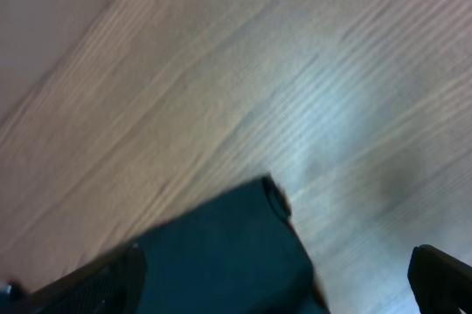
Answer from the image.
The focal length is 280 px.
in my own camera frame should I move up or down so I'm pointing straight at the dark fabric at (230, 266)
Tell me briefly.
Go down.
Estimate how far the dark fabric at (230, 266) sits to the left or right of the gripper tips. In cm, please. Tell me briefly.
It comes to 6.4cm left.
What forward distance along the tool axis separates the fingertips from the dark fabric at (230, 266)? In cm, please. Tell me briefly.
20.8cm more.
